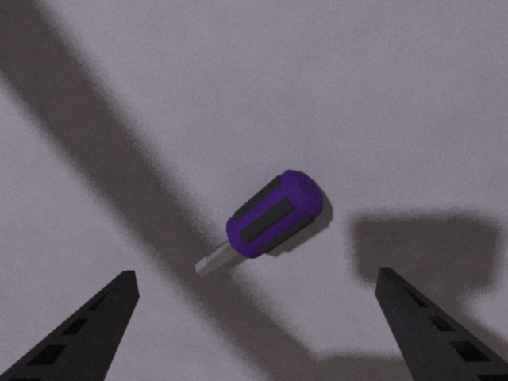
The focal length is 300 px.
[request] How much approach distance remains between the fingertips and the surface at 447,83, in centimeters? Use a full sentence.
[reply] The approach depth from the fingertips to the surface at 447,83 is about 0.5 cm.
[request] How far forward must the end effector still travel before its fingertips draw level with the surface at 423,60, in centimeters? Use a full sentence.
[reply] Counting only the direction the gripper points, the surface at 423,60 is ahead of the jaw tips by 0.5 cm.
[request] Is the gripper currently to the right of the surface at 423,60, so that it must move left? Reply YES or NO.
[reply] NO
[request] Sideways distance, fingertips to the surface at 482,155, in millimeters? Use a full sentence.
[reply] Lining my fingers up with the surface at 482,155 takes a sideways move of 82 mm right.
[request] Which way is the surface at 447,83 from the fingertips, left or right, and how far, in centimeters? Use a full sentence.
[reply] Relative to the jaws, the side-to-side position of the surface at 447,83 is 6.2 cm right.
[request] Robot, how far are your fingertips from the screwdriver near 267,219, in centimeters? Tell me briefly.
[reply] The screwdriver near 267,219 lies roughly 2.9 cm from the fingertips.
